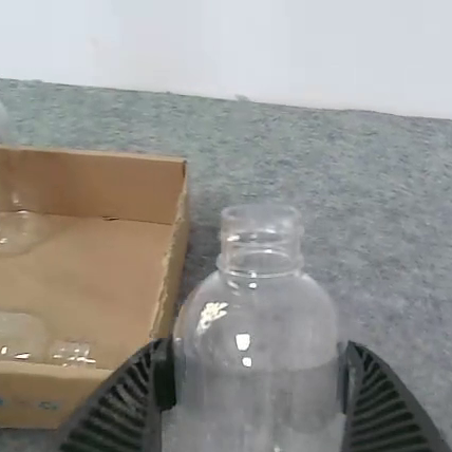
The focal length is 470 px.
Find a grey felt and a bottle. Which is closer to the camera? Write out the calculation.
Grey felt: pixel (448, 245), depth ≈ 31.6 cm
Bottle: pixel (258, 345), depth ≈ 11.3 cm
Comparison: 11.3 < 31.6
Closer to the camera: bottle
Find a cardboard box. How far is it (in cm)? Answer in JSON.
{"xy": [100, 280], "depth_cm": 27.7}
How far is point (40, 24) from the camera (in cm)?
40.9
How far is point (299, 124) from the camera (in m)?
0.401
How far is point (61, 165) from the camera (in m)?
0.287
